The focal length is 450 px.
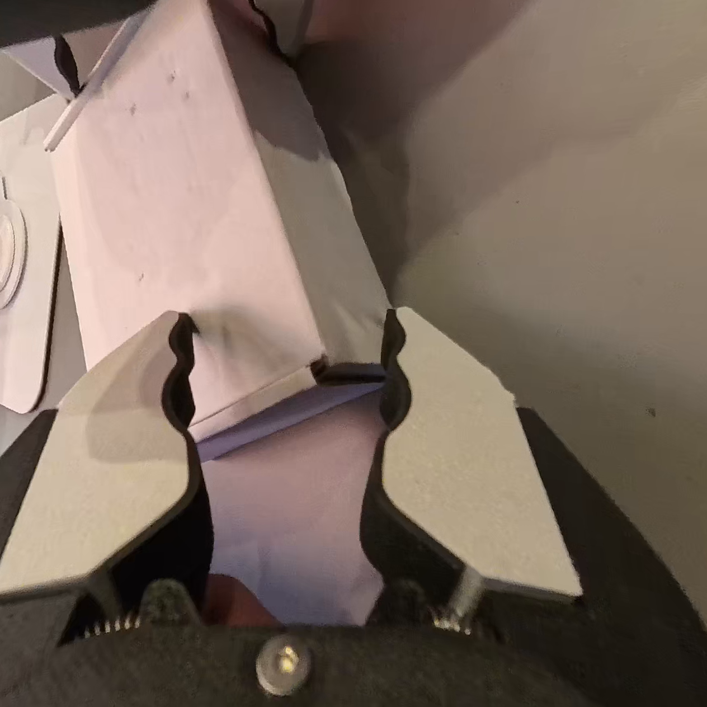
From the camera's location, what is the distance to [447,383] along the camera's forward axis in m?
0.100

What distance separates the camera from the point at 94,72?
0.531ft

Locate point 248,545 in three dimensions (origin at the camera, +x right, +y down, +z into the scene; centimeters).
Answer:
(-4.5, 8.0, 18.4)

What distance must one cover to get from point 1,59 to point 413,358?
473mm

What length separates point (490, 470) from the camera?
81 millimetres

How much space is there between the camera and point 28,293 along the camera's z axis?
29.4 centimetres

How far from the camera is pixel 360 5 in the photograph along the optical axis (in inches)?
6.68

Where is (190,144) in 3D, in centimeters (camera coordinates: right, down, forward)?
(-5.2, -6.6, 13.6)

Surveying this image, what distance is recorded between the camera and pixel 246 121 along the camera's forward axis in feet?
0.412

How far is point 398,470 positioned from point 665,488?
7.9 cm

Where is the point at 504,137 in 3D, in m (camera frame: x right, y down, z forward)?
(0.044, -0.065, 0.143)

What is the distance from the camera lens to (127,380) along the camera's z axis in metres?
0.090

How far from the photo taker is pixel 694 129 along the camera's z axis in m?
0.122

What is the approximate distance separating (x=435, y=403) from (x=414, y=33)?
0.446 feet

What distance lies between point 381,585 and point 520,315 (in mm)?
98

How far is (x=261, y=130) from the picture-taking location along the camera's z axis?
13.0 cm
